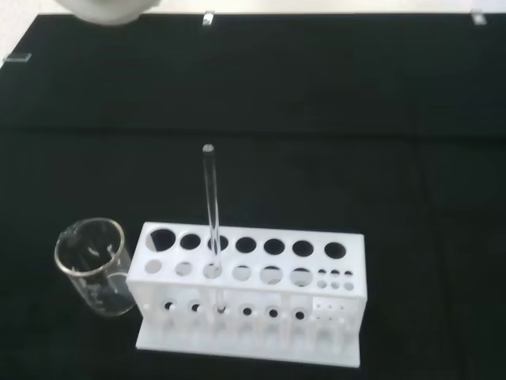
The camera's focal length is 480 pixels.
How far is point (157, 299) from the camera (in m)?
0.529
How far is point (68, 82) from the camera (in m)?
0.818
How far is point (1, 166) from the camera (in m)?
0.694
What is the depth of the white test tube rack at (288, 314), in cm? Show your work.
Real size ~ 22.5 cm
Edges: (127, 283), (366, 301)
Apparent size = sqrt((366 - 127)**2 + (301 - 283)**2) = 240 px
Distance = focal length * real size / apparent size = 480 * 22.5 / 240 = 45.0 cm
